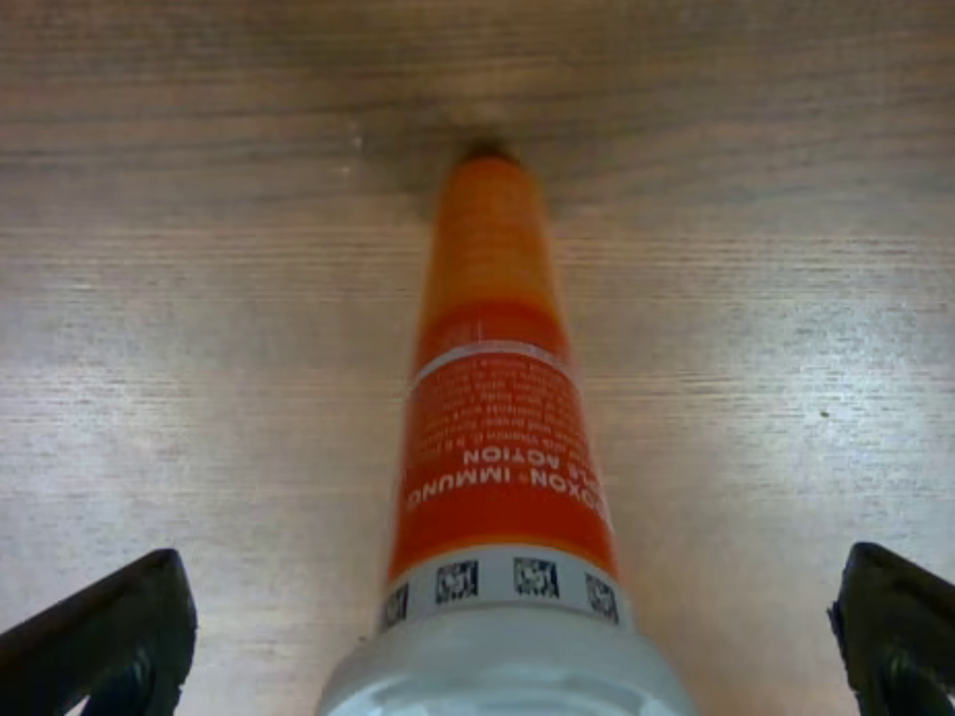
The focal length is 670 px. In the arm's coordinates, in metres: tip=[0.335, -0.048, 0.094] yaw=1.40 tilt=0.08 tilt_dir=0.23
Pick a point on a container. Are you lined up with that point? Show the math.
Container: pixel (508, 640)
Where the gripper would land: (509, 274)
Error right in the picture ~ -0.001 m
Error up in the picture ~ 0.025 m (as if seen from straight overhead; perspective puts the point's pixel below the landing spot)
Picture right, in the arm's axes = (cos(yaw), sin(yaw)) = (cos(1.40), sin(1.40)) = (0.170, 0.985)
Picture up, in the arm's axes = (-sin(yaw), cos(yaw)) = (-0.985, 0.170)
Move = error right * picture right + error up * picture up = -0.001 * (0.170, 0.985) + 0.025 * (-0.985, 0.170) = (-0.025, 0.003) m
New position = tip + move = (0.335, -0.048) + (-0.025, 0.003) = (0.310, -0.045) m
Length of the move = sqrt((-0.025)**2 + 0.003**2) = 0.025 m
Lined up (within 0.02 m)? 0.025 >= 0.02, so no
